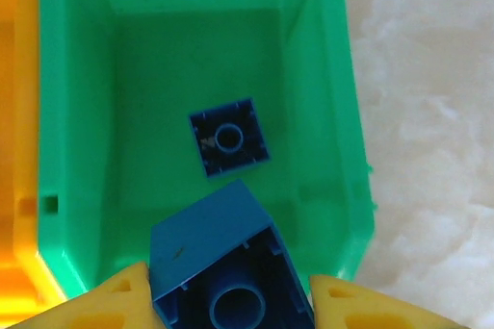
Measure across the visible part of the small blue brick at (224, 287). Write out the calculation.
Real span ≈ 3.1 cm
Endpoints: (164, 322), (287, 253)
Span in the image = √((287 - 164)² + (322 - 253)²) = 141 px
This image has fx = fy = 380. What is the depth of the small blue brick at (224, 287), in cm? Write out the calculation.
Distance = focal length × real span / span in the image = 380 × 3.1 / 141 = 8.4 cm
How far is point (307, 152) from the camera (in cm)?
18.6
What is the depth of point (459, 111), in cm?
22.5
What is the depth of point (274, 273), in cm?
9.7
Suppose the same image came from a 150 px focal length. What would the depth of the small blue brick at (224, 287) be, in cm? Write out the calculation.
Distance = focal length × real span / span in the image = 150 × 3.1 / 141 = 3.3 cm
